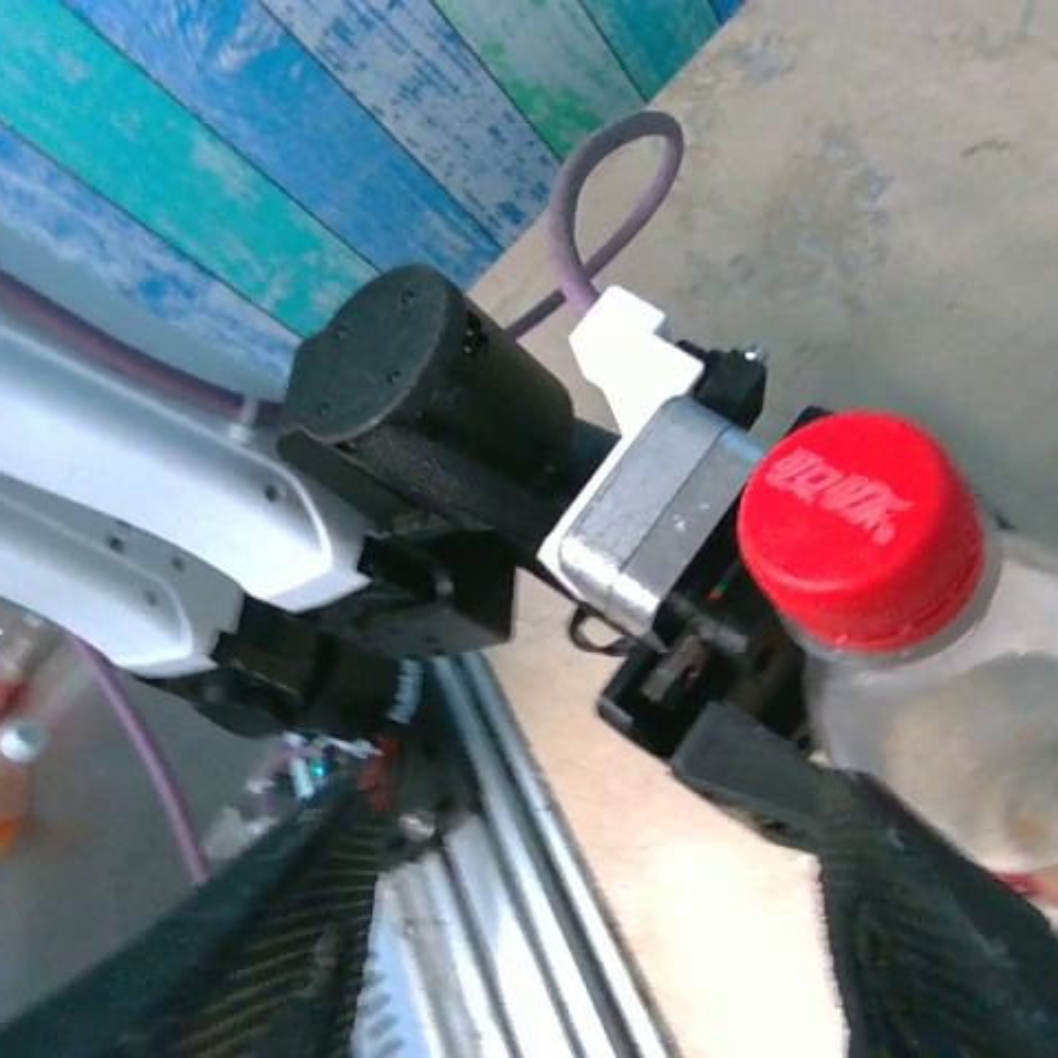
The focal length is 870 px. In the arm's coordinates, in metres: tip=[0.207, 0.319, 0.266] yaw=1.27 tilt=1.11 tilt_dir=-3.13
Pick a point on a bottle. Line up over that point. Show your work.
Bottle: at (1017, 739)
Going straight down, the gripper lands at: (1017, 965)
Offset right in the picture ≈ 0.035 m
Offset up in the picture ≈ 0.025 m
Picture right, in the arm's axes = (cos(yaw), sin(yaw)) = (cos(1.27), sin(1.27)) = (0.296, 0.955)
Picture up, in the arm's axes = (-sin(yaw), cos(yaw)) = (-0.955, 0.296)
Move = offset right * picture right + offset up * picture up = 0.035 * (0.296, 0.955) + 0.025 * (-0.955, 0.296) = (-0.014, 0.041) m
Target = tip + move = (0.207, 0.319) + (-0.014, 0.041) = (0.193, 0.360) m
Length of the move = sqrt((-0.014)^2 + 0.041^2) = 0.043 m
Lined up before moving (within 0.02 m)? 0.043 >= 0.02, so no
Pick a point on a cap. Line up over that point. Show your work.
Cap: at (858, 530)
Going straight down, the gripper lands at: (1017, 965)
Offset right in the picture ≈ 0.030 m (measured in the arm's xy plane; from this camera angle, the point appears left of the landing spot)
Offset up in the picture ≈ 0.034 m
Picture right, in the arm's axes = (cos(yaw), sin(yaw)) = (cos(1.27), sin(1.27)) = (0.296, 0.955)
Picture up, in the arm's axes = (-sin(yaw), cos(yaw)) = (-0.955, 0.296)
Move = offset right * picture right + offset up * picture up = 0.030 * (0.296, 0.955) + 0.034 * (-0.955, 0.296) = (-0.024, 0.039) m
Target = tip + move = (0.207, 0.319) + (-0.024, 0.039) = (0.183, 0.358) m
Length of the move = sqrt((-0.024)^2 + 0.039^2) = 0.046 m
Lined up before moving (within 0.02 m)? 0.046 >= 0.02, so no
